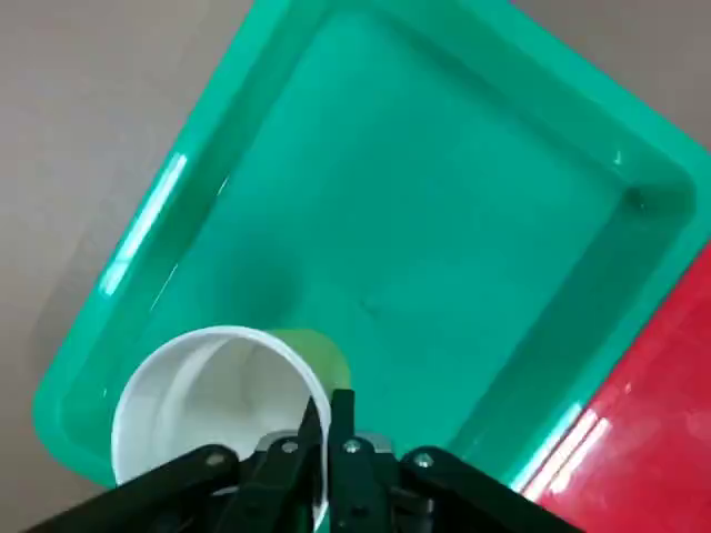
Which is farther away in this picture, the spot at (123, 352) or the spot at (199, 460)?
spot at (123, 352)
The spot at (77, 329) — depth? Report lengths in centimetres. Leave out the unit.
22.2
Estimate how far from the lens the spot at (69, 81) is. Report lengths in centimetres. Leave out the unit.
23.2
What is the depth value of the spot at (613, 21)? Report lengths in centimetres. Leave out the unit.
23.6
how far away is the spot at (84, 432) from the spot at (684, 126)
Report lengths in centimetres. Leave out the unit.
38.4
So how far is the spot at (123, 352) from the spot at (613, 21)? Report lengths in centimetres. Leave out the unit.
33.6
Can you tell how far the spot at (684, 126) is from the camera? Report lengths in centimetres. Leave out the unit.
24.5
Checking: how far is the spot at (84, 432) from my camera right now? Report lengths in centimetres. Leave out the unit.
24.2
